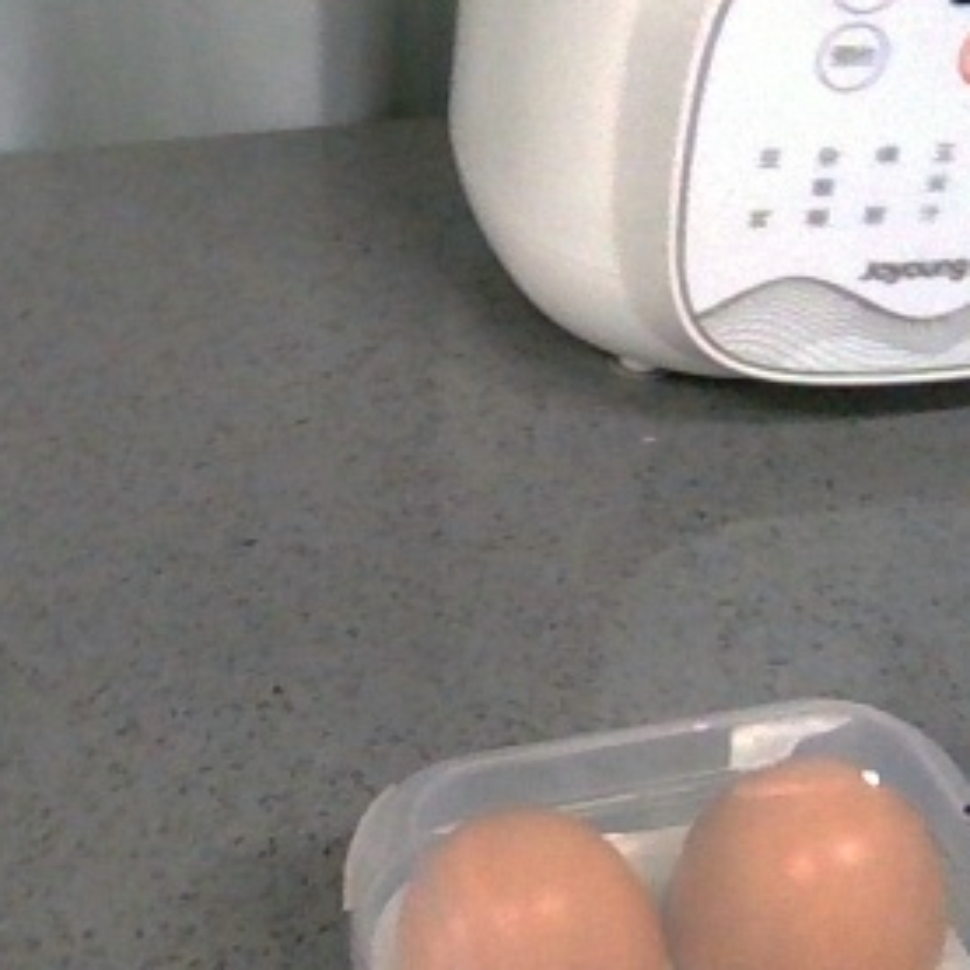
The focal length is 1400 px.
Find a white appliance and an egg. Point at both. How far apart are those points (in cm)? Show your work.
White appliance: pixel (863, 36), depth ≈ 34.1 cm
Egg: pixel (807, 884), depth ≈ 20.3 cm
Gap in the image plane ≈ 18.0 cm
Depth gap = 34.1 - 20.3 = 13.8 cm
Total distance = √(gap in the image plane² + depth gap²) = √(18.0² + 13.8²) = 22.7 cm
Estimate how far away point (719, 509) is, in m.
0.382
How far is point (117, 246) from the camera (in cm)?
55.1
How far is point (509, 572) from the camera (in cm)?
36.0
